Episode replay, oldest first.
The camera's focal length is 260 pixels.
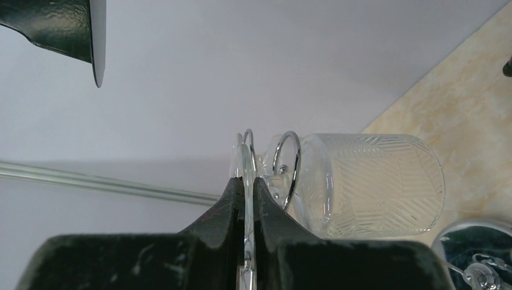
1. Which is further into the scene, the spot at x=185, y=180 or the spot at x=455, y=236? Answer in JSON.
{"answer": "spot at x=185, y=180"}
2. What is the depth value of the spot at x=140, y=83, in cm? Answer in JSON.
{"answer_cm": 49.9}
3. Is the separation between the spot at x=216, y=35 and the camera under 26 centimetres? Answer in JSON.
{"answer": false}
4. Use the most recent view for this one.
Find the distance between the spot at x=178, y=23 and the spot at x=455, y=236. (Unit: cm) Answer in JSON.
{"answer_cm": 50.8}
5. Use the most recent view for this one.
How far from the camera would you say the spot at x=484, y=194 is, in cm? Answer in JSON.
{"answer_cm": 35.2}
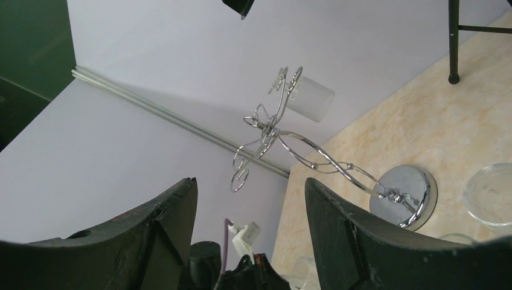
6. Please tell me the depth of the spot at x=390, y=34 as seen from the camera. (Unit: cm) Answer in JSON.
{"answer_cm": 61.1}
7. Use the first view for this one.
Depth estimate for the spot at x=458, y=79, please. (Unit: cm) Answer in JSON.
{"answer_cm": 42.0}
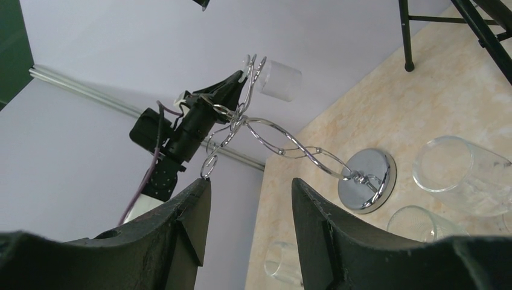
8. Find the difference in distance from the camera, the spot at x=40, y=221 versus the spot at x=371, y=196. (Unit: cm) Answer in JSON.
{"answer_cm": 22.3}
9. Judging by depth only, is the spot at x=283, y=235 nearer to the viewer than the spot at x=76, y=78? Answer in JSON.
{"answer": true}
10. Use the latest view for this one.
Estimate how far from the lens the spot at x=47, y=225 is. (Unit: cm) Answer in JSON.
{"answer_cm": 75.1}
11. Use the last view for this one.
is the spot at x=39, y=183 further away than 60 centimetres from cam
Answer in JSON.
{"answer": true}
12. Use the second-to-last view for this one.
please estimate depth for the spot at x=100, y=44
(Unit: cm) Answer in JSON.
{"answer_cm": 85.2}
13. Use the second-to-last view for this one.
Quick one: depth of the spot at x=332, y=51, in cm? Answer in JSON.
{"answer_cm": 68.1}
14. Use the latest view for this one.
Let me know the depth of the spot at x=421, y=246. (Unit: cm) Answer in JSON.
{"answer_cm": 4.0}
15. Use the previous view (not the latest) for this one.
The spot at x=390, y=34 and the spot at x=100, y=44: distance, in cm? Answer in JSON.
{"answer_cm": 86.8}
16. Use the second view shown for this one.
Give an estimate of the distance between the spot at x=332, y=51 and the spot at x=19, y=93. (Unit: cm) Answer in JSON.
{"answer_cm": 192.8}
